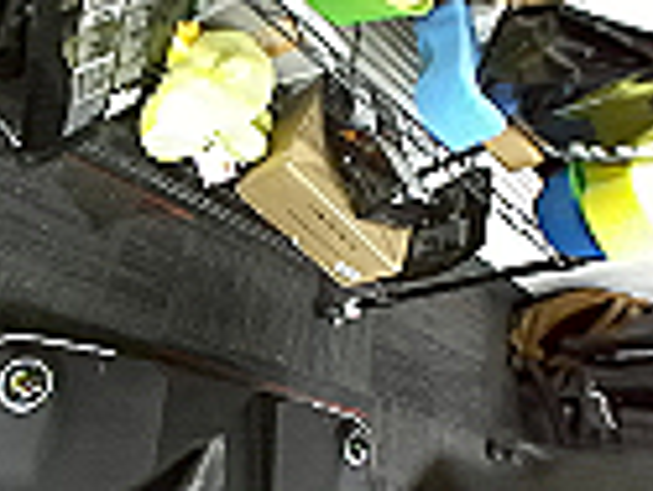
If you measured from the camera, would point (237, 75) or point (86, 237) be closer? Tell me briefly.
Point (237, 75), it seems.
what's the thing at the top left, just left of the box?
It's a pale yellow, lumpy bundle that looks soft or bag-like.
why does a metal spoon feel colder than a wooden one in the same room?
Metal conducts heat away from your hand faster than wood does.
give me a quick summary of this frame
A blurry, tilted view of wire shelving holding a cardboard box, a pale yellow bundle and other colourful items above a dark floor, with black gripper parts along the bottom edge.
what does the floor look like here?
dark grey, streaky surface
